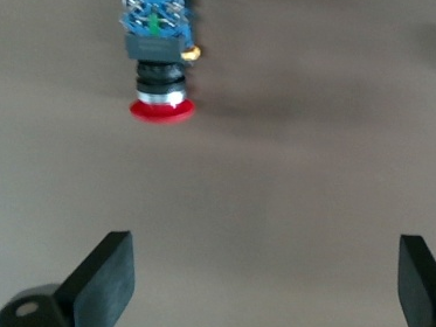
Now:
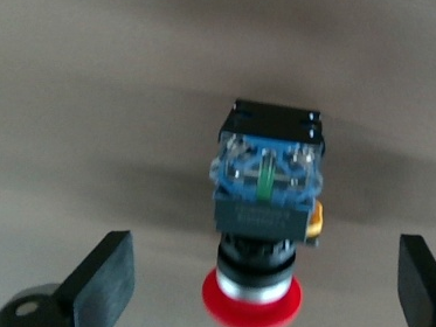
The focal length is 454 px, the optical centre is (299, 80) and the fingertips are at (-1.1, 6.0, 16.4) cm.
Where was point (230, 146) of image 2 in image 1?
[130, 3]
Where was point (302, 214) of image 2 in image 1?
[177, 42]
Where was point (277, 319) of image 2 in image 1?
[175, 115]
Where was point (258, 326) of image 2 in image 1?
[164, 119]
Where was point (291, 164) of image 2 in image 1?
[167, 11]
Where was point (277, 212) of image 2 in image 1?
[162, 42]
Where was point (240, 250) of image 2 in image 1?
[144, 70]
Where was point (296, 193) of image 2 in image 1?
[172, 29]
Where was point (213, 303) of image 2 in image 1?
[136, 110]
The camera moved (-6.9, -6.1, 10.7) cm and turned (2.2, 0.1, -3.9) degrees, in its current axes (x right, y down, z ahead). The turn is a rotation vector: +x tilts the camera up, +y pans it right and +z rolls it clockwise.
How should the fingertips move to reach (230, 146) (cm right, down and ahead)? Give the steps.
Same point in image 1: (130, 3)
Lens distortion: small
With the camera's turn undone = (130, 3) rotated by (-2.2, -0.1, 3.9) degrees = (135, 10)
Disparity in y = 10 - 146 = -136 px
Pixels from centre = 10 - 80 = -70 px
Depth = (focal length × move down - pixels from centre × move ahead) / disparity = (454 × (-6.1) - (-70) × 10.7) / (-136) = (-2769.4 - (-749)) / (-136) = -2020.4 / (-136) = 14.9 cm
Right of the camera = (x - centre x) × depth / focal length = (230 - 299) × 14.9 / 454 = -2.3 cm
Down from the camera = (y - centre y) × depth / focal length = (146 - 80) × 14.9 / 454 = 2.2 cm
From the fingertips = (right, down, depth) - fingertips = (-2.3, 2.2, 14.9) - (-1.1, 6.0, 16.4) = (-1.2, -3.8, -1.5) cm
If I closed now, would that point be between the fingertips? no
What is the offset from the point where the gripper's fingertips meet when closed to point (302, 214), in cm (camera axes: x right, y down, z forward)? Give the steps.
Same point in image 1: (177, 42)
Lens distortion: small
With the camera's turn undone = (177, 42) rotated by (-2.2, -0.1, 3.9) degrees = (179, 51)
Disparity in y = 51 - 214 = -163 px
Pixels from centre = 51 - 80 = -29 px
Depth = (focal length × move down - pixels from centre × move ahead) / disparity = (454 × (-6.1) - (-29) × 10.7) / (-163) = (-2769.4 - (-310.3)) / (-163) = -2459.1 / (-163) = 15.1 cm
Right of the camera = (x - centre x) × depth / focal length = (302 - 299) × 15.1 / 454 = 0.1 cm
Down from the camera = (y - centre y) × depth / focal length = (214 - 80) × 15.1 / 454 = 4.5 cm
From the fingertips = (right, down, depth) - fingertips = (0.1, 4.5, 15.1) - (-1.1, 6.0, 16.4) = (1.2, -1.5, -1.3) cm
If I closed now, would that point be between the fingertips? maybe
